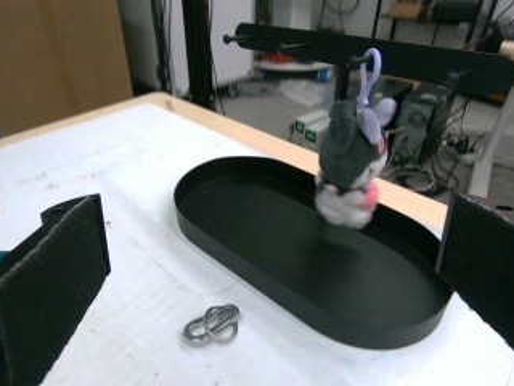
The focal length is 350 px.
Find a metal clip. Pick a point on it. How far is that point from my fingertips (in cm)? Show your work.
Where the fingertips would meet: pixel (261, 212), depth ≈ 11.2 cm
Metal clip: pixel (212, 322), depth ≈ 28.4 cm
Forward = object depth - fingertip depth = 28.4 - 11.2 = 17.2 cm
Right of the fingertips ≈ -2.6 cm
Down from the fingertips ≈ 9.9 cm
Distance = sqrt(forward^2 + right^2 + down^2) = sqrt(17.2^2 + (-2.6)^2 + 9.9^2) = 20.0 cm
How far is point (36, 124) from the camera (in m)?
1.854
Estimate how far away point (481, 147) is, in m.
1.823
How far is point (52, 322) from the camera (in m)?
0.068
